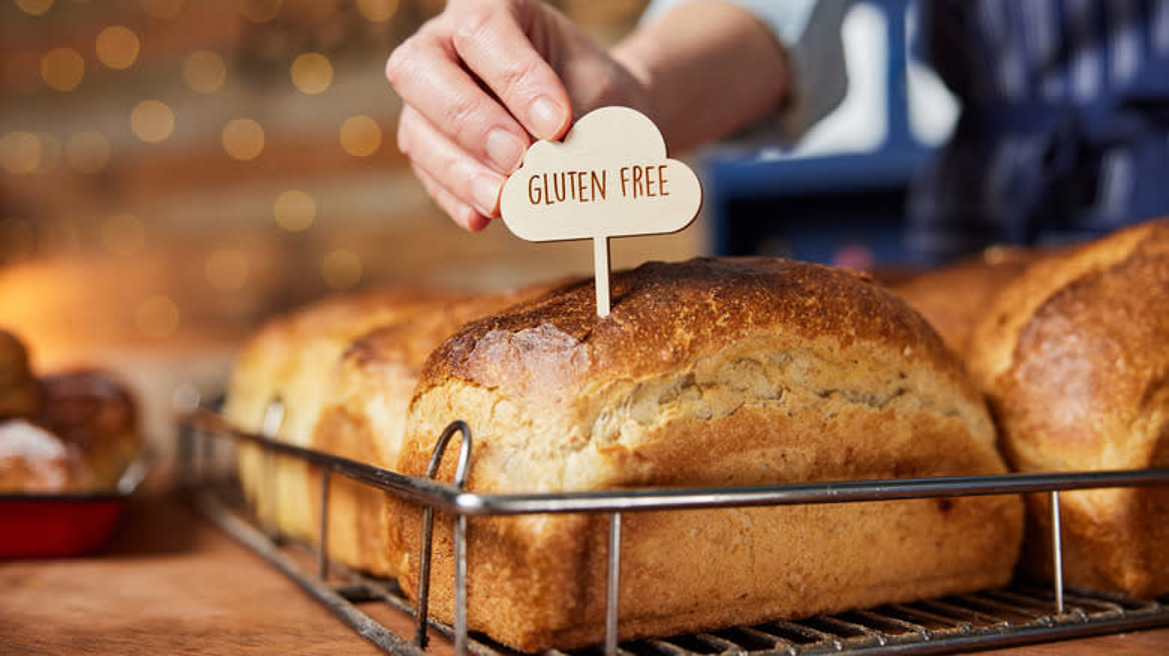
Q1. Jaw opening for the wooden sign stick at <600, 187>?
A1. 6.3 cm.

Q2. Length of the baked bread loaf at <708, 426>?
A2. 19.2 cm.

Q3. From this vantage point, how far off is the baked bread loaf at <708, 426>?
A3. 51.0 cm.

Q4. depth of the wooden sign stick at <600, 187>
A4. 50.3 cm.

